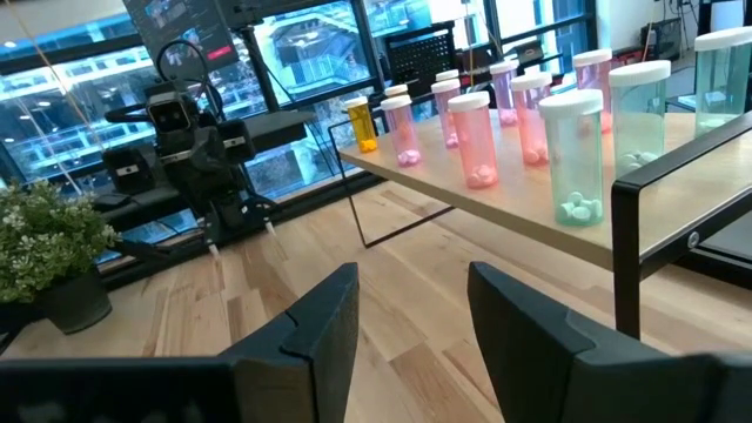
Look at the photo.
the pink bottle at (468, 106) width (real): 22 mm
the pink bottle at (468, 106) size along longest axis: 64 mm
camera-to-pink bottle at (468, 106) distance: 237 mm
